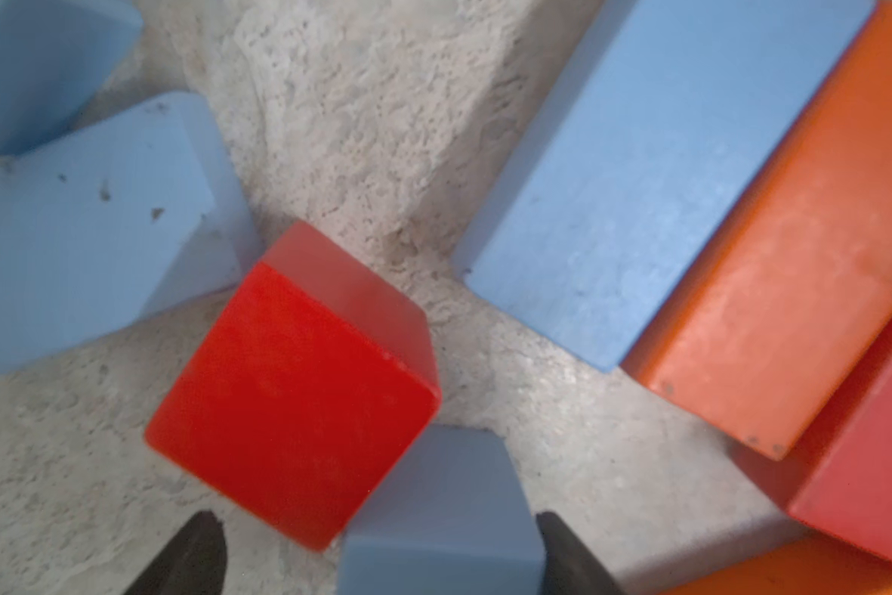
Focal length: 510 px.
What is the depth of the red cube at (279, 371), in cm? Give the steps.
Actual size ≈ 2.8 cm
Opposite edges: (215, 325), (399, 458)
Size in the image = √((399 − 215)² + (458 − 325)²) = 227 px
Depth = focal length × actual size / size in the image = 510 × 2.8 / 227 = 6.3 cm
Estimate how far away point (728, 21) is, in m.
0.067
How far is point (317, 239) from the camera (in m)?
0.083
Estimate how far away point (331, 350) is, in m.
0.063
